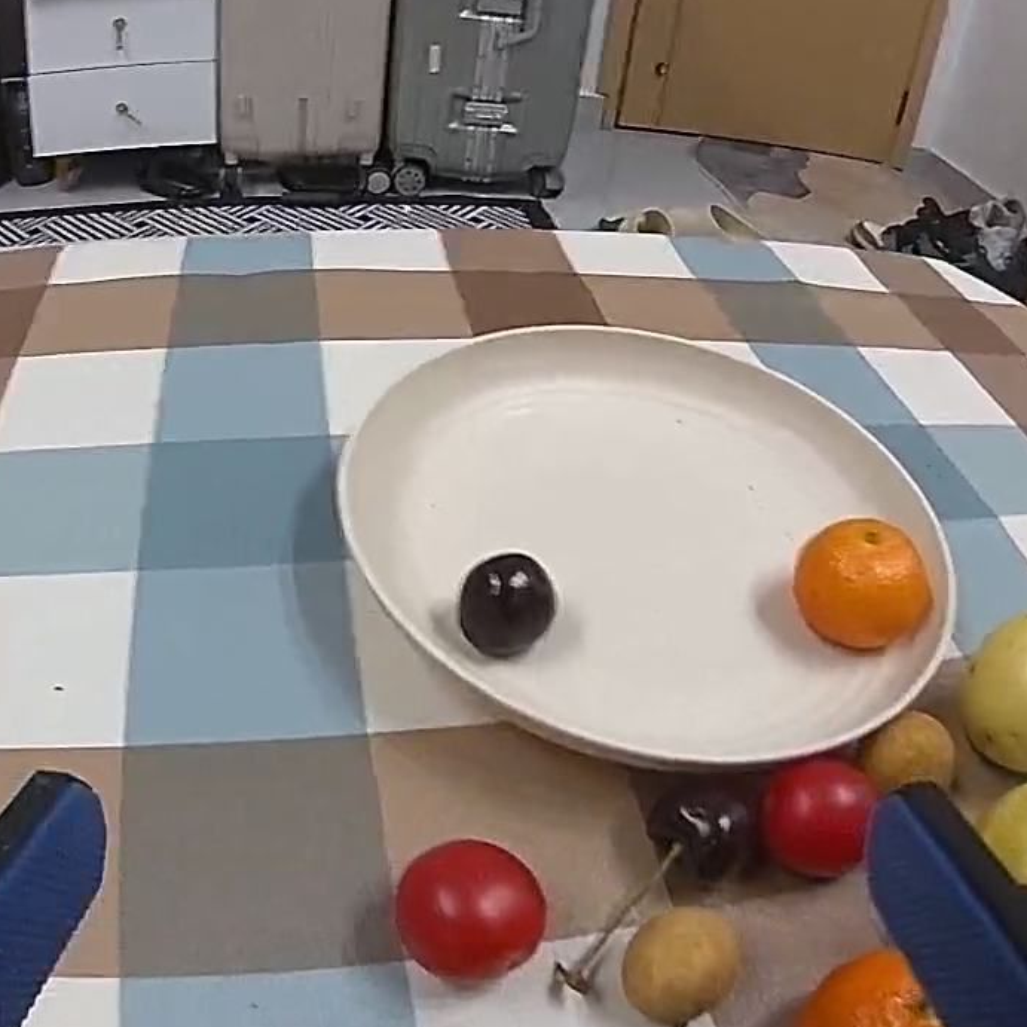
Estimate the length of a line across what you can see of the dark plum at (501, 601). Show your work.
Actual size ~ 2.7 cm
Edge pixels: (470, 570), (539, 639)
Size in pixels = sqrt((539 - 470)**2 + (639 - 570)**2) = 98 px
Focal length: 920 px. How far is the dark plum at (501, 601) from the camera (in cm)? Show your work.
Distance from the camera = focal length * actual size / size in pixels = 920 * 2.7 / 98 = 25.3 cm
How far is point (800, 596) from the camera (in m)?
0.274
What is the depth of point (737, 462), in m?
0.345
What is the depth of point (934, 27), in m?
2.391
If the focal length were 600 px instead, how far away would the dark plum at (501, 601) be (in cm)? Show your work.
Distance from the camera = focal length * actual size / size in pixels = 600 * 2.7 / 98 = 16.5 cm
